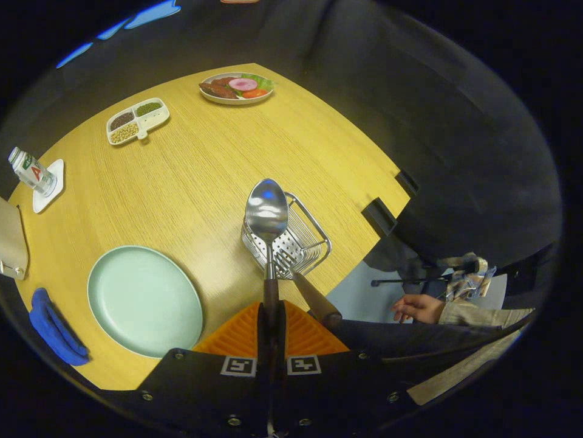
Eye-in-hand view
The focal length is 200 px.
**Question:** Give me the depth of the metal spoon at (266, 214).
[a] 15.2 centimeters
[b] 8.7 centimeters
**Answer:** [a] 15.2 centimeters

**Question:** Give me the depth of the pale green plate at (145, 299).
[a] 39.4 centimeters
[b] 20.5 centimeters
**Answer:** [b] 20.5 centimeters

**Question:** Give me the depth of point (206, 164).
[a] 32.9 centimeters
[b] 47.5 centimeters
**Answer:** [a] 32.9 centimeters

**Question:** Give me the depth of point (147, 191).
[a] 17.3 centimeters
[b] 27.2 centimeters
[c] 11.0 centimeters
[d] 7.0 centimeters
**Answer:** [b] 27.2 centimeters

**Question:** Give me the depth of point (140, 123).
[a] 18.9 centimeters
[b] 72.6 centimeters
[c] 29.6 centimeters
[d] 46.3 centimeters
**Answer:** [c] 29.6 centimeters

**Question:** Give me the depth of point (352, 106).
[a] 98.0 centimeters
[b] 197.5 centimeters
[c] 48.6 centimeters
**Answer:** [c] 48.6 centimeters

